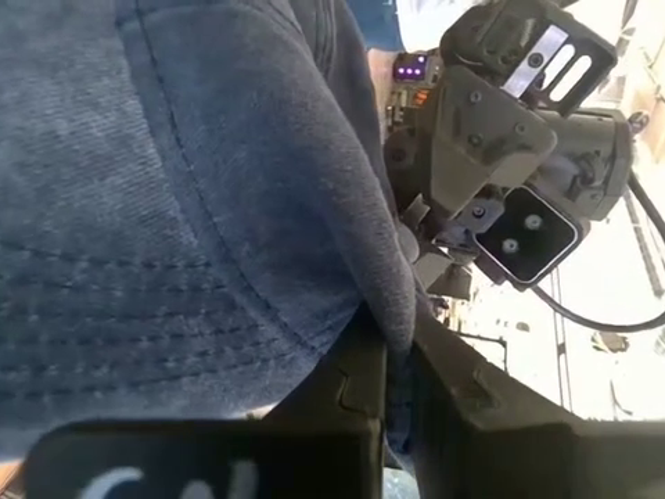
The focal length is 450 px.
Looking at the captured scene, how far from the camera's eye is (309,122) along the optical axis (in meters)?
0.09

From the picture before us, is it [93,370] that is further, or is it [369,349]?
[93,370]

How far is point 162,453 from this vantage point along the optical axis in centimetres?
3.5

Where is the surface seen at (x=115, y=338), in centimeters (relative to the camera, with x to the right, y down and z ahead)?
(-4.9, 2.0, 10.1)

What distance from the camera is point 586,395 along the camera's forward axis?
3.60 meters

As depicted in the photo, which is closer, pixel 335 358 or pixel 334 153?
pixel 335 358

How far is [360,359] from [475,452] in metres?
0.02

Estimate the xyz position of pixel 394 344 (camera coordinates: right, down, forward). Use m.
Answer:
(0.012, 0.018, 0.085)

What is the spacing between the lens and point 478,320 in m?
4.02

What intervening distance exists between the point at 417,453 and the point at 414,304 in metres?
0.03

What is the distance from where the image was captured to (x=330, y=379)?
66 millimetres

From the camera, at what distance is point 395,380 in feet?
0.28

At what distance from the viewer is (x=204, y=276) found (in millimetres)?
106

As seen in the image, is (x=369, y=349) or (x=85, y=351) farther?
(x=85, y=351)

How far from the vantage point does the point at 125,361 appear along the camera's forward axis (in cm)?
10.2

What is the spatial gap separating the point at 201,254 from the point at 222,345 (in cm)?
2.3
